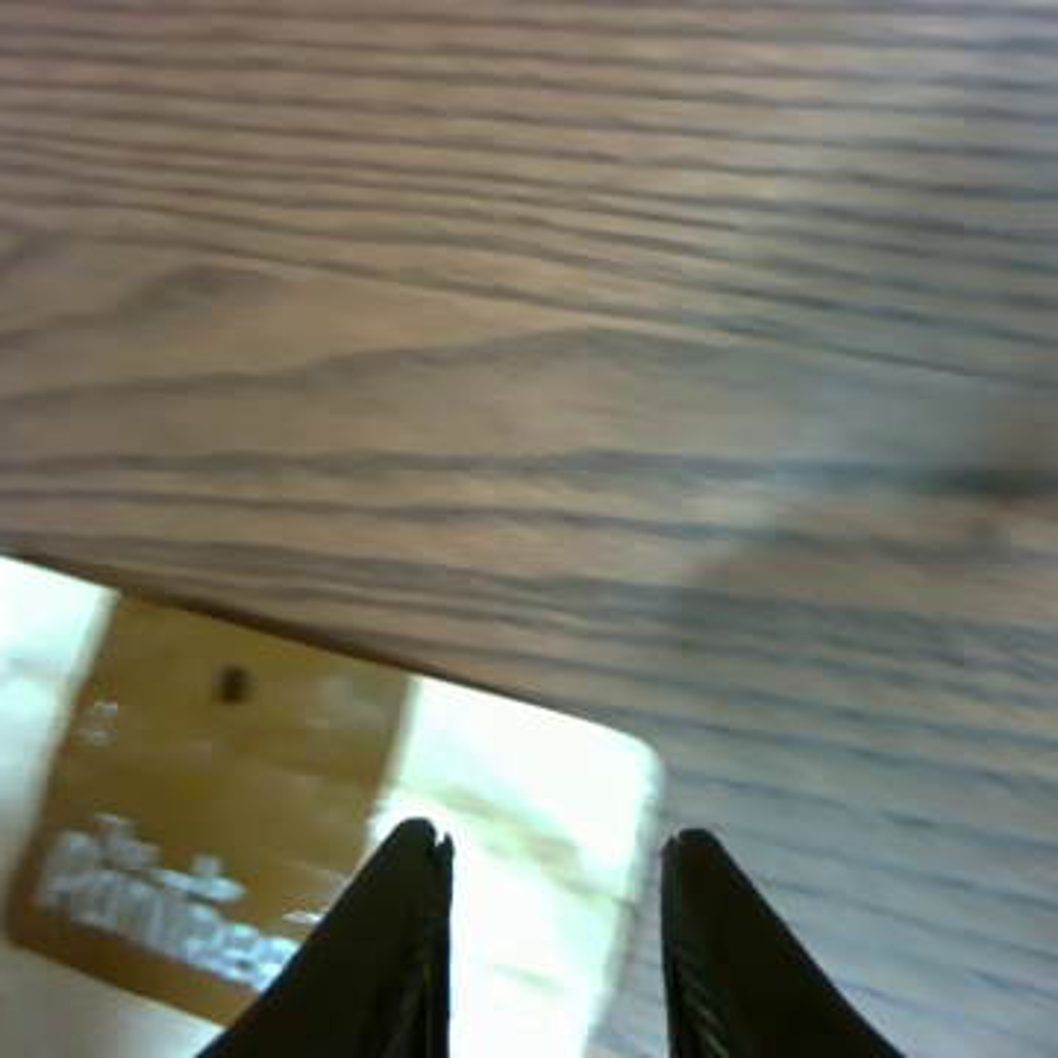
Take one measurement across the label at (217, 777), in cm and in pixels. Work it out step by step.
True span ~ 6.6 cm
Endpoints: (141, 995), (268, 635)
Apparent span = sqrt((268 - 141)**2 + (995 - 635)**2) = 382 px
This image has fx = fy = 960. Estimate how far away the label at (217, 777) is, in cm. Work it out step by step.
Distance = focal length * true span / apparent span = 960 * 6.6 / 382 = 16.6 cm
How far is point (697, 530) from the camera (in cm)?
14.7
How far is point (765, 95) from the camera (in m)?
0.133
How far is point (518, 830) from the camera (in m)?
0.160
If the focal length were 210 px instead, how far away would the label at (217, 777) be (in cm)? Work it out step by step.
Distance = focal length * true span / apparent span = 210 * 6.6 / 382 = 3.6 cm
